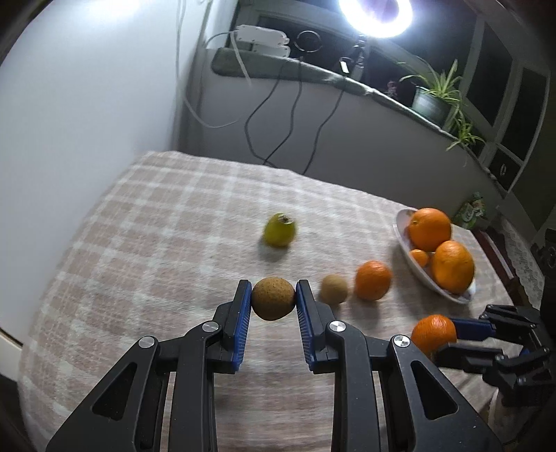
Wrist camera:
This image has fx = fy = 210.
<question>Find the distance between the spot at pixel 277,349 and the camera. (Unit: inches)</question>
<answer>About 5.6in</answer>
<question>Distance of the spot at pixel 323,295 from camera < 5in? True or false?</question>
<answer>False</answer>
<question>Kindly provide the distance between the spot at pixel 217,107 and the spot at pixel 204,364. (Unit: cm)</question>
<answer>About 58.9cm</answer>
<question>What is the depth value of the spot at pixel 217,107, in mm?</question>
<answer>About 493mm</answer>
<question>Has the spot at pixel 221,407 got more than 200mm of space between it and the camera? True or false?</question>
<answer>False</answer>
